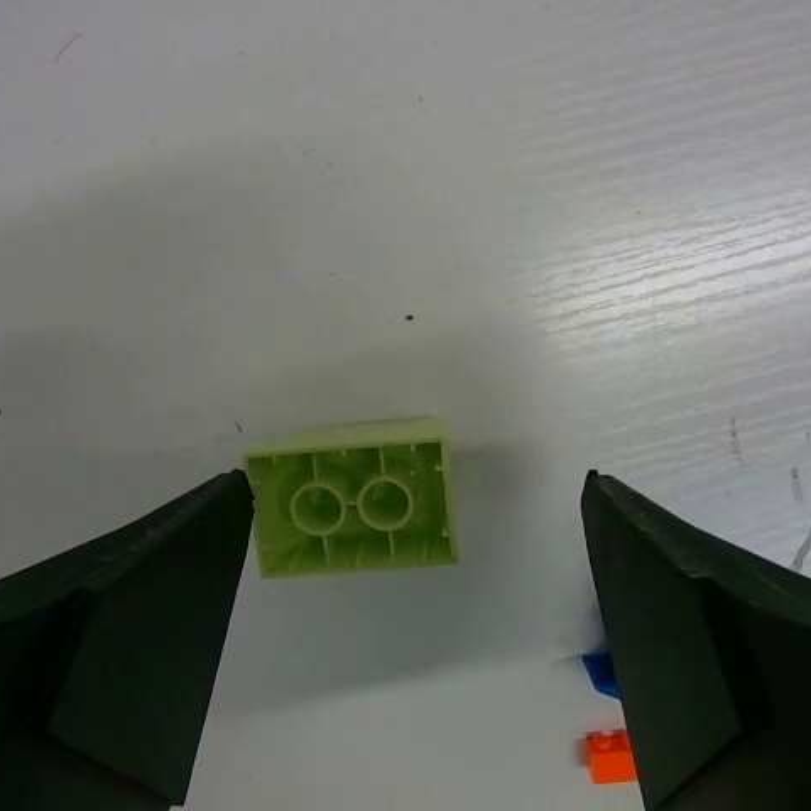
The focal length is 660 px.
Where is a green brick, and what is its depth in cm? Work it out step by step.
Location: (353, 497)
Edges: (344, 426), (355, 569)
Span in the image = √((355 - 344)² + (569 - 426)²) = 143 px
Physical span ≈ 3.5 cm
Depth = focal length × physical span / span in the image = 660 × 3.5 / 143 = 16.2 cm
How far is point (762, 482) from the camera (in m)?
0.18
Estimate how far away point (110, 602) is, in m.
0.09
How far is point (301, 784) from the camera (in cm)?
19.3
